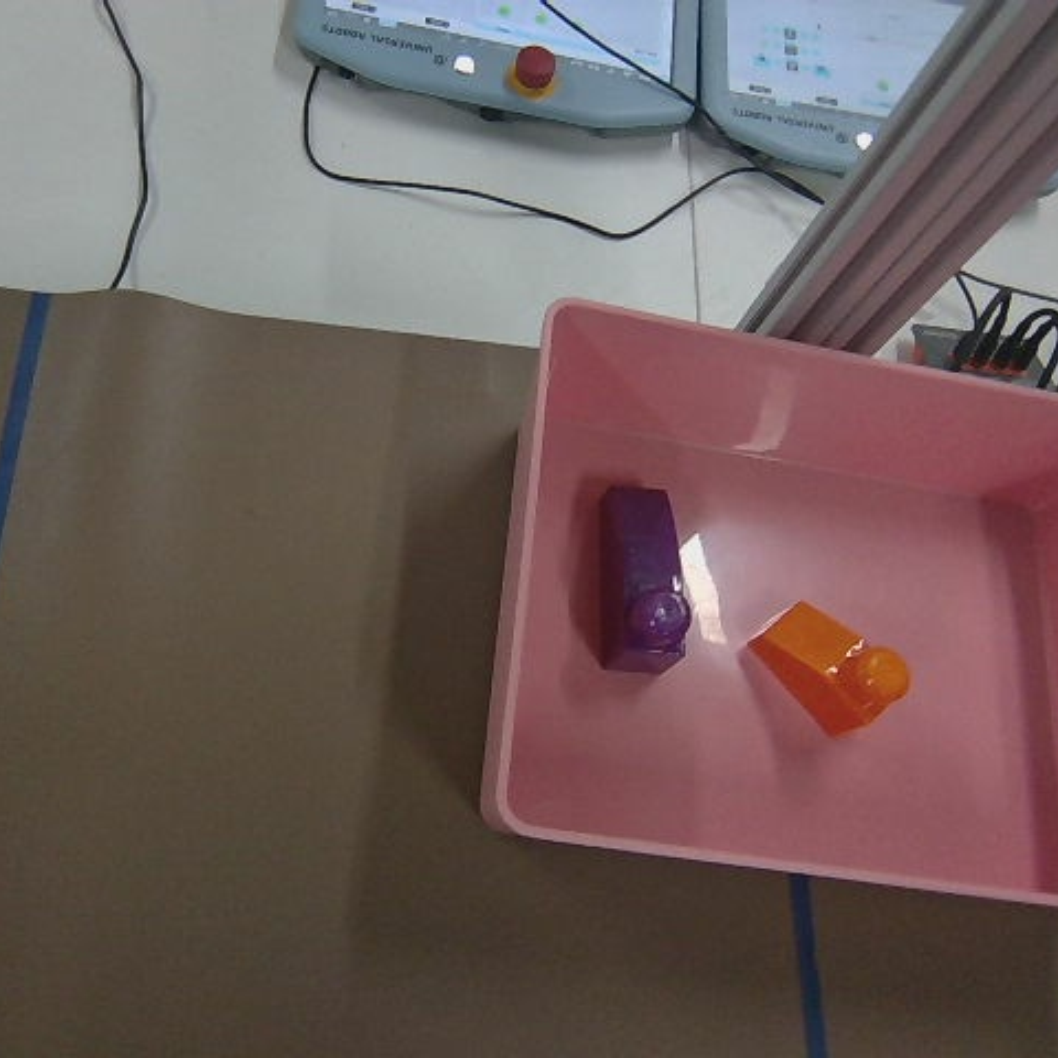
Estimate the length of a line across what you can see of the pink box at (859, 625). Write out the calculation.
Real size ≈ 24.8 cm
Endpoints: (828, 874), (893, 364)
Apparent size = sqrt((893 - 828)^2 + (874 - 364)^2) = 514 px
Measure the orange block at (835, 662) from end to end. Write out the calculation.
Real size ≈ 6.6 cm
Endpoints: (787, 610), (881, 713)
Apparent size = sqrt((881 - 787)^2 + (713 - 610)^2) = 139 px
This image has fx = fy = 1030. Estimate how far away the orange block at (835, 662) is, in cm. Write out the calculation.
Distance from the camera = focal length * real size / apparent size = 1030 * 6.6 / 139 = 48.9 cm
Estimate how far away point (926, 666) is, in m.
0.544
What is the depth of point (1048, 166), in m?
0.397
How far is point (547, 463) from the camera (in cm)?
54.9
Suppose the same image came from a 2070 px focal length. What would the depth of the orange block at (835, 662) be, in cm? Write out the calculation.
Distance from the camera = focal length * real size / apparent size = 2070 * 6.6 / 139 = 98.3 cm
